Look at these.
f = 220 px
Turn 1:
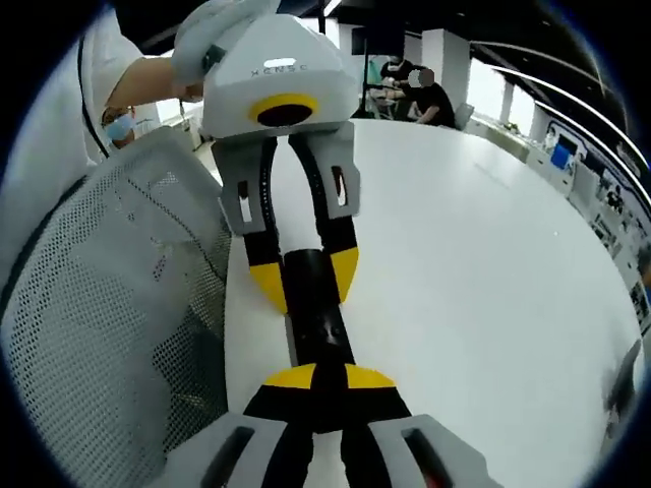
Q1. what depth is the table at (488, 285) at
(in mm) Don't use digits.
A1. one hundred eighty-three millimetres

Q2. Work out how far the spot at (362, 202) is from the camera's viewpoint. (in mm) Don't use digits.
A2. two hundred seventy-six millimetres

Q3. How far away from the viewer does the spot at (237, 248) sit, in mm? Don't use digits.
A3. two hundred twenty millimetres

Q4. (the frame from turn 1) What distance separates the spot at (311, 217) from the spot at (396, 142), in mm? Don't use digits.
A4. three hundred ninety-seven millimetres

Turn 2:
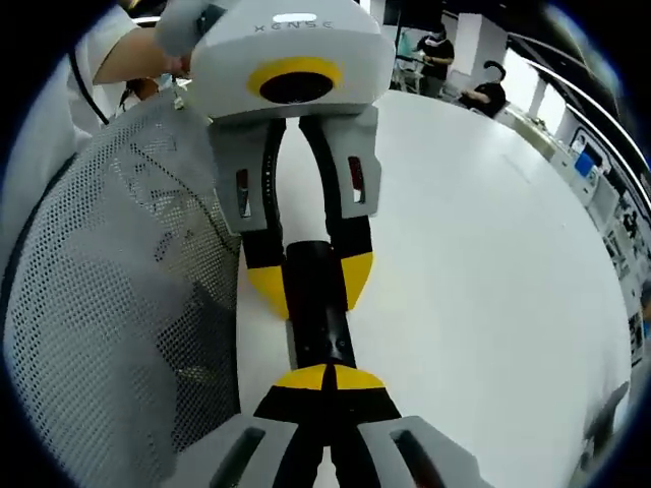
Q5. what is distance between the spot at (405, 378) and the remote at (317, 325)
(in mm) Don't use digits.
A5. seventy-six millimetres

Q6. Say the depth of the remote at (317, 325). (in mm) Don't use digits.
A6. one hundred thirty-two millimetres

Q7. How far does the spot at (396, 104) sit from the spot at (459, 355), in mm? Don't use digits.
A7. six hundred three millimetres

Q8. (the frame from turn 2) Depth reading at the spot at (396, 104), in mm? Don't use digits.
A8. four hundred fifty-three millimetres

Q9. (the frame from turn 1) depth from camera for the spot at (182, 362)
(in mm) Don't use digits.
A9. one hundred sixty-three millimetres

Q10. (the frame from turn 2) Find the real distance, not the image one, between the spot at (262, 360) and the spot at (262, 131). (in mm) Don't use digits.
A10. one hundred forty-three millimetres

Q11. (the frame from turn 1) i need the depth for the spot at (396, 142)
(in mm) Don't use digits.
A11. four hundred eighty-two millimetres

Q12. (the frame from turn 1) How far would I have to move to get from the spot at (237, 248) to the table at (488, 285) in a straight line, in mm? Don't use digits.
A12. two hundred seventy-seven millimetres

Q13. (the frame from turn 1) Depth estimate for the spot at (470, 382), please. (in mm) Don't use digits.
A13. one hundred twenty-one millimetres

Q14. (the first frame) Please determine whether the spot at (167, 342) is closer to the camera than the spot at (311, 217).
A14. yep

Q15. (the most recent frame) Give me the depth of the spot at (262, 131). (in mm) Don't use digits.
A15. eighty-six millimetres

